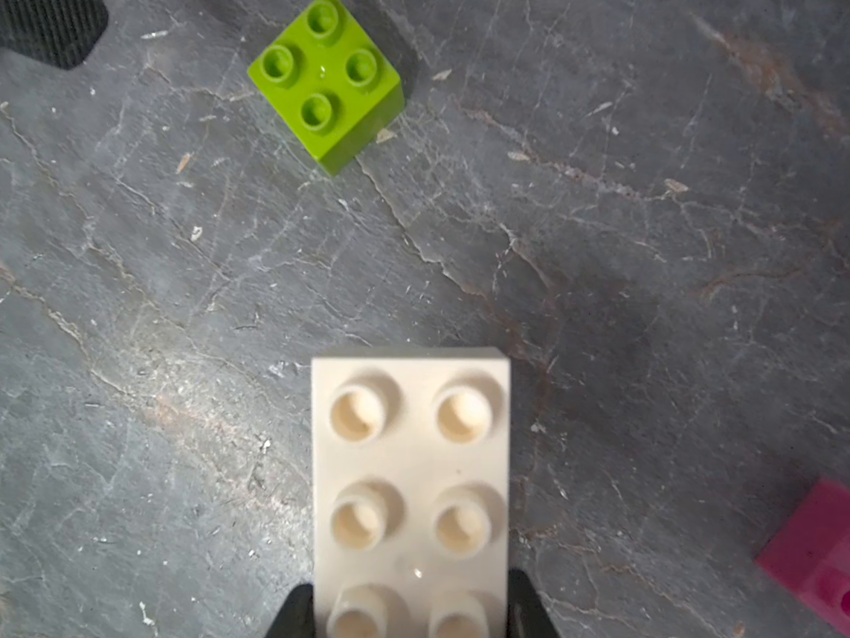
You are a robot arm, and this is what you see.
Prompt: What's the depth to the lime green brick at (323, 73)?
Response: 13.8 centimetres

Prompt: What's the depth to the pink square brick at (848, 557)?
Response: 13.3 centimetres

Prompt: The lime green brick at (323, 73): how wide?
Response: 3.1 centimetres

